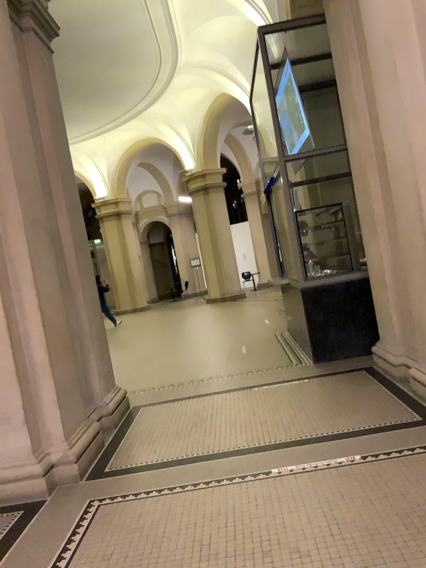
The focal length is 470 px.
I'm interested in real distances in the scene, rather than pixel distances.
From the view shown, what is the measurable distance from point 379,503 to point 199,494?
1.08 m

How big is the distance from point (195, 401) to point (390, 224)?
2.62 meters

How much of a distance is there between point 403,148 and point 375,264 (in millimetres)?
1506

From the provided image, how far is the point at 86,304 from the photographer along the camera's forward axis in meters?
4.75

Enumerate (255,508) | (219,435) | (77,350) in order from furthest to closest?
(77,350) > (219,435) > (255,508)

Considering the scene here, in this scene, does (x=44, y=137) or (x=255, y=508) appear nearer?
(x=255, y=508)

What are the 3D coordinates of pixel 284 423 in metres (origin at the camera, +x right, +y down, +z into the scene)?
(0.59, 1.20, 3.90)

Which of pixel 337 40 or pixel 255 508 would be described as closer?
pixel 255 508

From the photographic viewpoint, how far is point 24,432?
3.51 metres

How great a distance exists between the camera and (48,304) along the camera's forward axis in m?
3.74

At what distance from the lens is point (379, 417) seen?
12.0 ft

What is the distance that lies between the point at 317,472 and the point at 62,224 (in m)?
3.13

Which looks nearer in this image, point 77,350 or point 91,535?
point 91,535

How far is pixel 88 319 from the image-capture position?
474cm

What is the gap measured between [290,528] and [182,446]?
155 cm

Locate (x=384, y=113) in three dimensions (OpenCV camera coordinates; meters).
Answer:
(1.37, -1.31, 3.78)

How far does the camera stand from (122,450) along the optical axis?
3945mm

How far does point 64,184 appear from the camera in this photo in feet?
15.8

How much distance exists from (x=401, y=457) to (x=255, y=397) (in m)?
1.93

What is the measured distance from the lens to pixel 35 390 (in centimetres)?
354

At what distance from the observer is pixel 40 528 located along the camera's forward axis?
2.90 meters

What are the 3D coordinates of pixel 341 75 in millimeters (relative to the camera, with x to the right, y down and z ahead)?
(1263, -1970, 4605)

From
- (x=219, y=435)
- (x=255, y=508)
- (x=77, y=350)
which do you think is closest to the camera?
(x=255, y=508)
